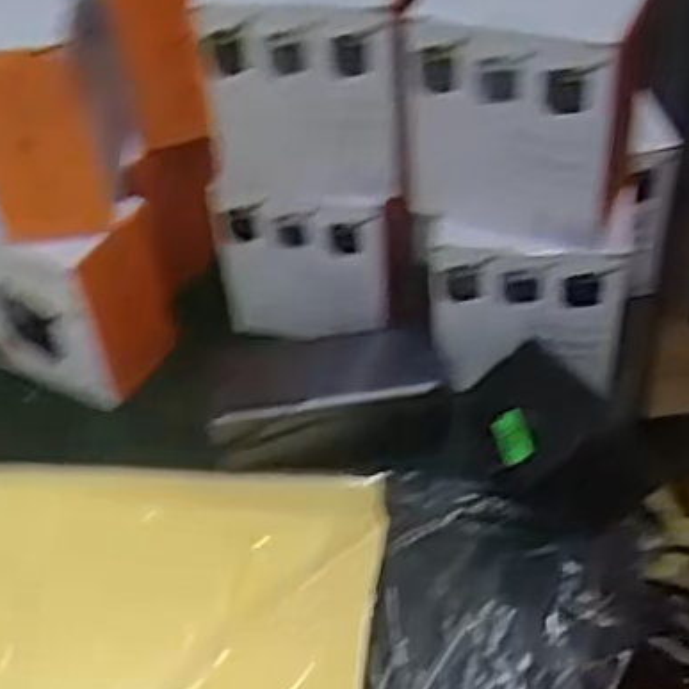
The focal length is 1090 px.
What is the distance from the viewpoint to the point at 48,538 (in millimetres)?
565

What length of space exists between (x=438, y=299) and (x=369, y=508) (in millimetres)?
118

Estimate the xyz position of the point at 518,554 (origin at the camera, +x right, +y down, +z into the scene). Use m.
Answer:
(0.088, 0.106, 0.544)

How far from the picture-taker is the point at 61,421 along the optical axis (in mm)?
682

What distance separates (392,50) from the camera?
522 millimetres

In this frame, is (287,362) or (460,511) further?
(287,362)

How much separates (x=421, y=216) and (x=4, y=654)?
1.009ft

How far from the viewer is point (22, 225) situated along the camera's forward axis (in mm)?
567

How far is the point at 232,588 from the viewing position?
1.765ft

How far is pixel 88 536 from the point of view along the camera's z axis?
0.563 metres

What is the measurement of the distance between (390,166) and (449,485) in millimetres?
171

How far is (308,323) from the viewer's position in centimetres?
65.6

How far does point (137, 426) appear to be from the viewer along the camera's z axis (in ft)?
2.207

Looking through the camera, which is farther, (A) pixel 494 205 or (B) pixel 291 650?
(A) pixel 494 205

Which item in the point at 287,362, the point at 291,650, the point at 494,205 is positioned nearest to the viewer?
the point at 291,650

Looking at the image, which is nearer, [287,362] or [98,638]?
[98,638]

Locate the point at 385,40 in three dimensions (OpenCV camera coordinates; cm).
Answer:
(1.9, -14.4, 51.9)

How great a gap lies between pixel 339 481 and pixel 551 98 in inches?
8.85

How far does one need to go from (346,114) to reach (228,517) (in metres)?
0.218

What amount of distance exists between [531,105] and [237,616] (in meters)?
0.278

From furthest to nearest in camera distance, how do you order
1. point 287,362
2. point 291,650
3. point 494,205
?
point 287,362 → point 494,205 → point 291,650

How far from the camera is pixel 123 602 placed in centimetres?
53.5

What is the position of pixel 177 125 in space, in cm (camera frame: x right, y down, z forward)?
(-9.5, -12.4, 61.7)
